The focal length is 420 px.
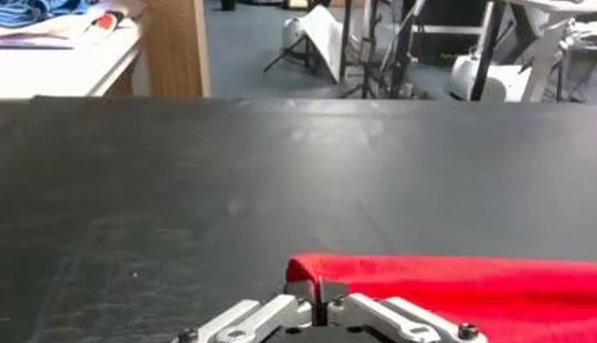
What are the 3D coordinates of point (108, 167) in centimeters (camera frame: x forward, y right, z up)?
(35.8, -16.2, 0.3)

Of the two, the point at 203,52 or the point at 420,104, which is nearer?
the point at 420,104

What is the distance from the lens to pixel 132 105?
0.474 m

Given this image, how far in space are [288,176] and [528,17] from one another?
2.868m

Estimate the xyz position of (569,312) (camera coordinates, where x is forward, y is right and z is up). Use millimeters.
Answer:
(226, 148, -77)

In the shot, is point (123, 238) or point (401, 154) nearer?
point (123, 238)

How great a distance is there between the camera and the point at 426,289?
0.249 m

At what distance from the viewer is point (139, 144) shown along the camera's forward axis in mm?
396

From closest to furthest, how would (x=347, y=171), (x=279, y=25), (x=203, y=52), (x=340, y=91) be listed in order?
1. (x=347, y=171)
2. (x=203, y=52)
3. (x=340, y=91)
4. (x=279, y=25)

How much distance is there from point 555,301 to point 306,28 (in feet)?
9.705

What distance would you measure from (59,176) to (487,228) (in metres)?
0.338

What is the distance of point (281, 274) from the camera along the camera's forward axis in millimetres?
256

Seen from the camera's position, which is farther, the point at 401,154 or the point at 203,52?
the point at 203,52

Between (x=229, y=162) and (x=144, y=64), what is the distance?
0.750m

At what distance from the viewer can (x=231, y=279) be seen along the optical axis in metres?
0.250

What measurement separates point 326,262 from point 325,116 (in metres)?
0.250

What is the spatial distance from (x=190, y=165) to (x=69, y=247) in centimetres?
12.7

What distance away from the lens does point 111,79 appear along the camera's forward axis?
71.4cm

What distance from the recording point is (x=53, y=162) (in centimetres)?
36.0

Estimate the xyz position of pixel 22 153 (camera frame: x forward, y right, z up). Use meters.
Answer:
(0.373, -0.246, 0.016)

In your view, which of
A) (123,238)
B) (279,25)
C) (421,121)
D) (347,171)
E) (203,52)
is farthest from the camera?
(279,25)

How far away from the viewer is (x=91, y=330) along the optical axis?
8.36 inches

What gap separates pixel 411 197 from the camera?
1.124 ft
